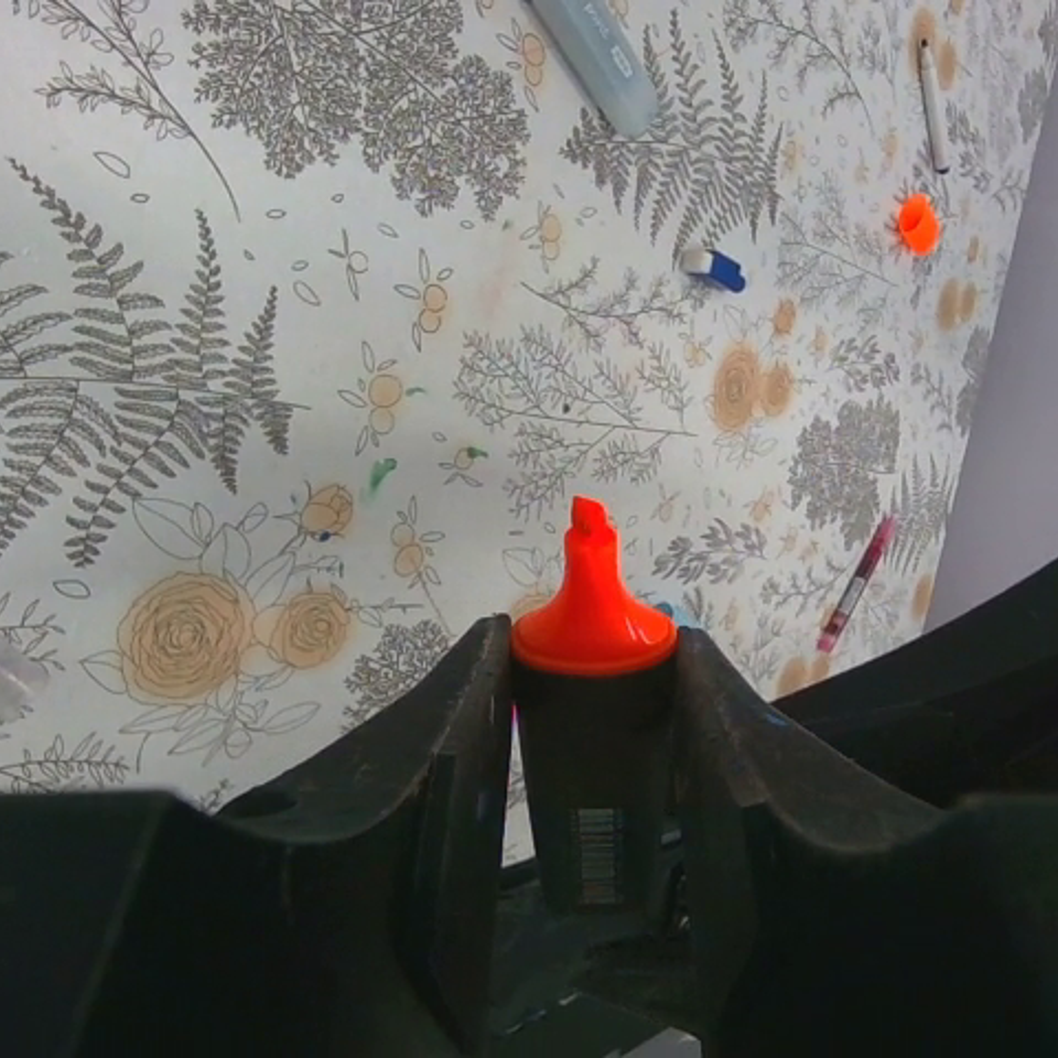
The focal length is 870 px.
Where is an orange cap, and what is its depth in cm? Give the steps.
Pixel: (918, 221)
Edge pixels: (907, 199), (930, 252)
Size in pixels = √((930 − 907)² + (252 − 199)²) = 58 px
Actual size ≈ 3.6 cm
Depth = focal length × actual size / size in pixels = 870 × 3.6 / 58 = 54.0 cm
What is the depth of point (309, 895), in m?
0.048
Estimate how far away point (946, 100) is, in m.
0.559
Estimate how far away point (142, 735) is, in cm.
24.9
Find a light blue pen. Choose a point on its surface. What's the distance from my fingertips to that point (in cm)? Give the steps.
Where the fingertips would meet: pixel (591, 641), depth ≈ 14.9 cm
Light blue pen: pixel (589, 38), depth ≈ 30.3 cm
Ahead = object depth − fingertip depth = 30.3 − 14.9 = 15.4 cm
Right of the fingertips ≈ -0.2 cm
Down from the fingertips ≈ -19.4 cm
Straight-line distance = √(ahead² + right² + down²) = √(15.4² + (-0.2)² + (-19.4)²) = 24.8 cm
